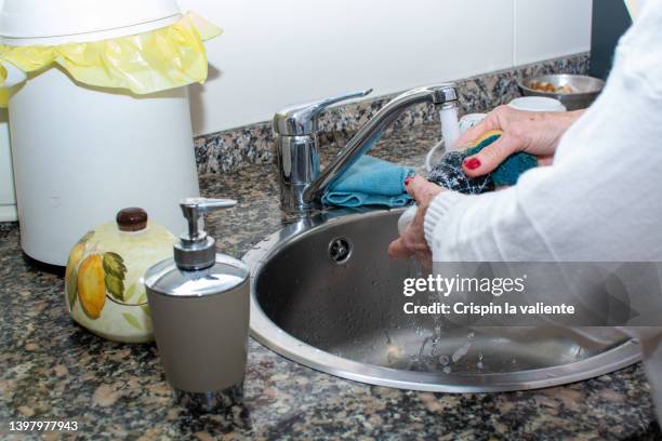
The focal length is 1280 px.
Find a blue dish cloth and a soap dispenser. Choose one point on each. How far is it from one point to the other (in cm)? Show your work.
Blue dish cloth: pixel (370, 185), depth ≈ 149.7 cm
Soap dispenser: pixel (201, 315), depth ≈ 102.7 cm
Gap across the image ≈ 19.0 cm
Depth gap = 149.7 − 102.7 = 47.0 cm
Distance = √(gap across the image² + depth gap²) = √(19.0² + 47.0²) = 50.7 cm
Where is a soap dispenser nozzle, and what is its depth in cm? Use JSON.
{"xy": [196, 237], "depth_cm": 103.9}
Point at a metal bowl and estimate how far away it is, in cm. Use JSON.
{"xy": [573, 81], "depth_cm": 190.3}
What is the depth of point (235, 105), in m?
1.627
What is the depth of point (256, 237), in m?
1.434
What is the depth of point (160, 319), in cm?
104.2
